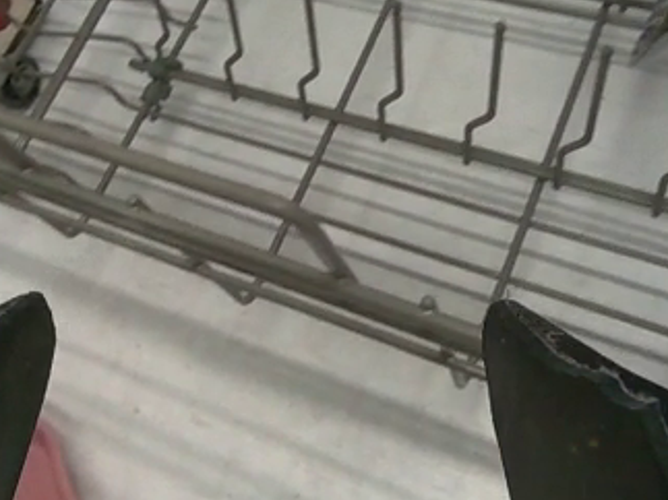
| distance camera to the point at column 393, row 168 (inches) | 17.0 |
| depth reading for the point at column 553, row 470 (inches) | 4.6 |
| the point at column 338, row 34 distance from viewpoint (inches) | 18.6 |
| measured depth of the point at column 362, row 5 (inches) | 18.8 |
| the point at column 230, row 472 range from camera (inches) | 15.5 |
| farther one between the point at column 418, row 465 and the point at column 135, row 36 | point at column 135, row 36 |
